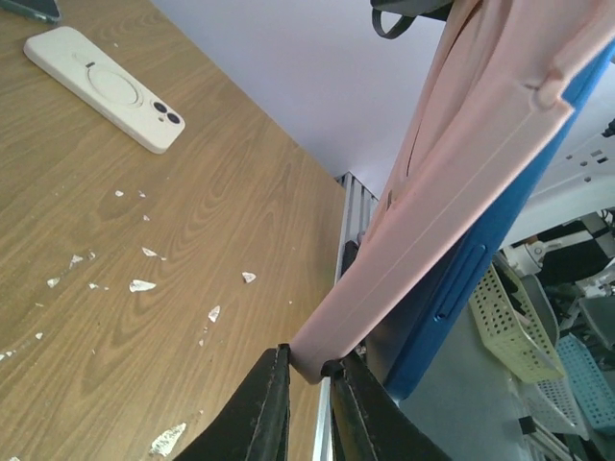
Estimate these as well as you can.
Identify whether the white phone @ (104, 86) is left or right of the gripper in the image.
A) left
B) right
A
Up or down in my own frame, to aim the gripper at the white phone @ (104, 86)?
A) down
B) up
B
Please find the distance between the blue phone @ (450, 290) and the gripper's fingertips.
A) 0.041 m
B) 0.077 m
A
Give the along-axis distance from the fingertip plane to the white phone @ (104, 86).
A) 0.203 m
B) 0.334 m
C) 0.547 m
B
